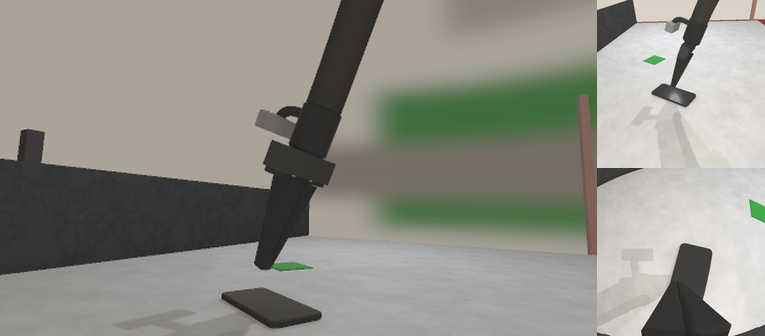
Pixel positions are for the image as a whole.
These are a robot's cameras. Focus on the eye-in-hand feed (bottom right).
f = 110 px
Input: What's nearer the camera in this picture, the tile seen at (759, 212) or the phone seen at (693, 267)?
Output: phone
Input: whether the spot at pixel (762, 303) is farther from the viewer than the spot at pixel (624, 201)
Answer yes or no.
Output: No
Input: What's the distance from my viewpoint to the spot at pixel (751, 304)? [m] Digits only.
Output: 0.204
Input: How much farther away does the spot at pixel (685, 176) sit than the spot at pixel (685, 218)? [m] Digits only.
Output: 0.069
